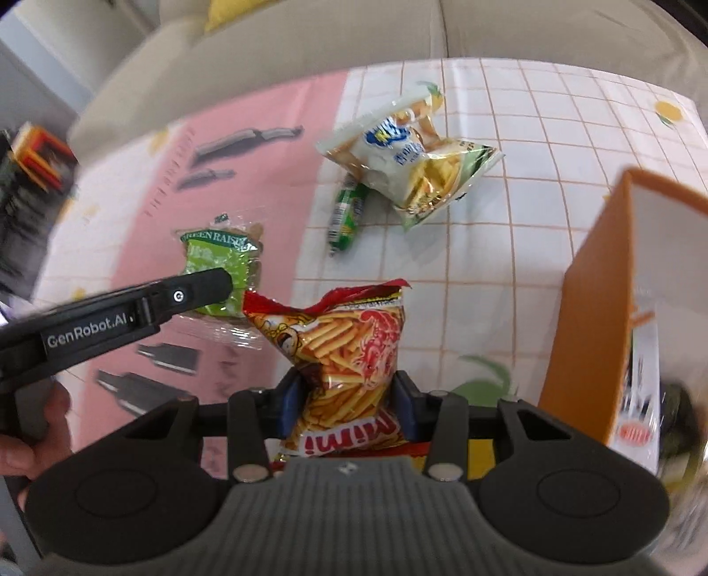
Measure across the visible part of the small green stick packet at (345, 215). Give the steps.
True span ≈ 2.1 cm
Opposite edges: (332, 212), (359, 220)
Span in pixels = √((359 - 332)² + (220 - 212)²) = 28 px
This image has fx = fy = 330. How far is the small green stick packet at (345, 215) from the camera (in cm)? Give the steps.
Distance = focal length · true span / span in pixels = 330 · 2.1 / 28 = 24.8 cm
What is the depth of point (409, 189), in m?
0.22
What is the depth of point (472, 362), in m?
0.20
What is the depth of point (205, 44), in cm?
60.0
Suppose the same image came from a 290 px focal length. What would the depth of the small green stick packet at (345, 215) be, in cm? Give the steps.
Distance = focal length · true span / span in pixels = 290 · 2.1 / 28 = 21.8 cm
